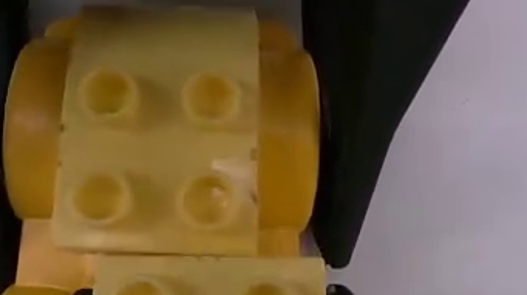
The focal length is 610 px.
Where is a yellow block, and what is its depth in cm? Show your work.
Location: (163, 93)
Opposite edges: (154, 252), (157, 9)
Apparent span = √((157 − 154)² + (252 − 9)²) = 243 px
Physical span ≈ 3.9 cm
Distance = focal length × physical span / apparent span = 610 × 3.9 / 243 = 9.8 cm
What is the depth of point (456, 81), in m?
0.14
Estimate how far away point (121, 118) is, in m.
0.09
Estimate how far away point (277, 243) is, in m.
0.10
